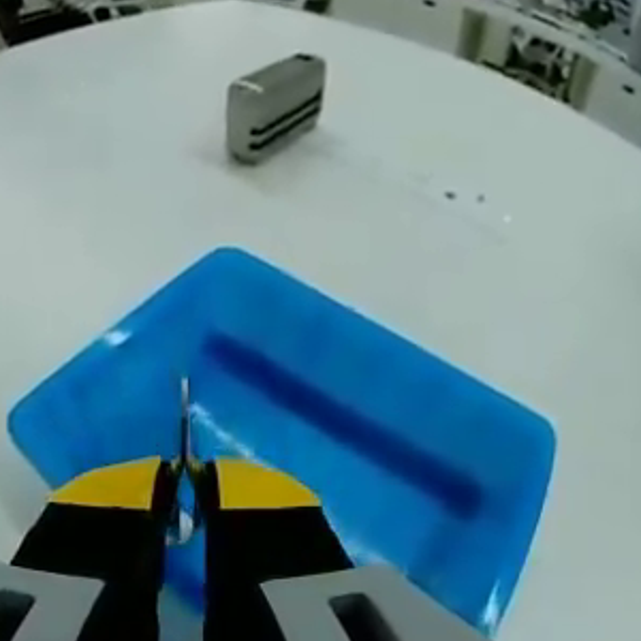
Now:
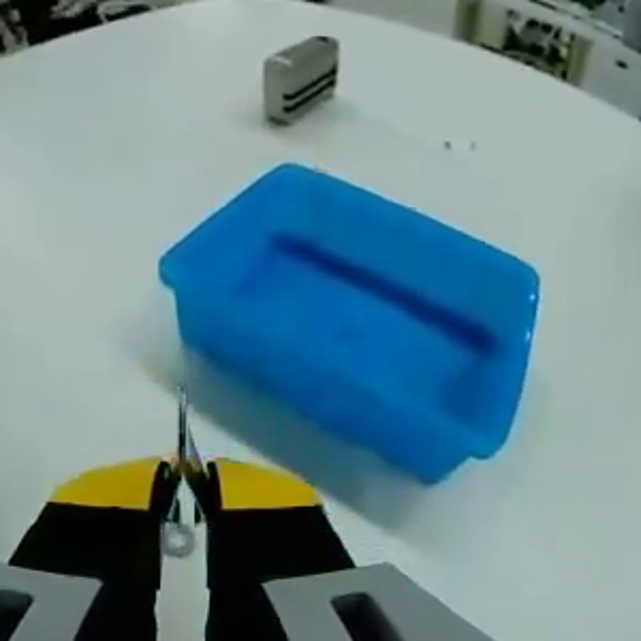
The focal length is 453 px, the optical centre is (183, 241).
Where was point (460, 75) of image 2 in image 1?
[466, 103]
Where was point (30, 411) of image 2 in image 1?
out of view
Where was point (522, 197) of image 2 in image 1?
[535, 268]
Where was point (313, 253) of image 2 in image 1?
[257, 362]
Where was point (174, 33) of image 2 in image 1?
[148, 41]
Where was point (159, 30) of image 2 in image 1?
[133, 38]
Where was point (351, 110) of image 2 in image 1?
[336, 144]
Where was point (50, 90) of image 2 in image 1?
out of view
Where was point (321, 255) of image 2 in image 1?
[268, 366]
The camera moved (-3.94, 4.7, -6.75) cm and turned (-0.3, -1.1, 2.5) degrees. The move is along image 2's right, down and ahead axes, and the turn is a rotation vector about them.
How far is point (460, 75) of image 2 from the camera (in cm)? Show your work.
Match in image 1: (466, 103)
Lens distortion: too large to triangulate
Estimated depth ≈ 56.5 cm
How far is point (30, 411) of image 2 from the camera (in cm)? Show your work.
Match in image 1: out of view, so can't triangulate
Estimated depth ≈ 20.4 cm
